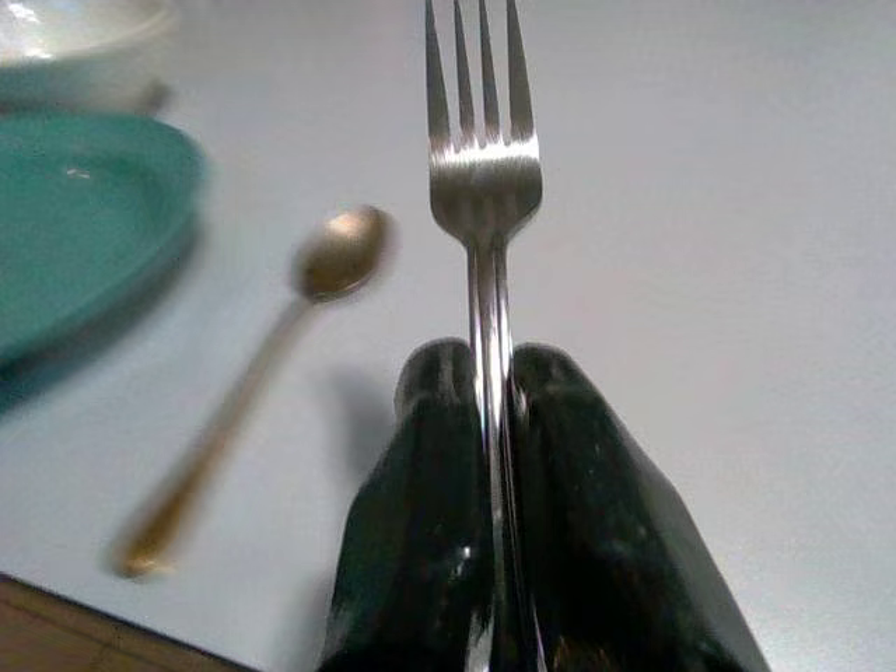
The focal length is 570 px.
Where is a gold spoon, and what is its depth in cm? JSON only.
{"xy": [340, 262], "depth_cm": 22.9}
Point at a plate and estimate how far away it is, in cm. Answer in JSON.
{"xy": [98, 188], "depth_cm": 26.2}
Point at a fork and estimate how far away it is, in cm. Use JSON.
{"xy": [483, 174], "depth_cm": 11.7}
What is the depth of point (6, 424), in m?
0.180
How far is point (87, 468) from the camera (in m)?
0.168
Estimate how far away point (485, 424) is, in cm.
8.5
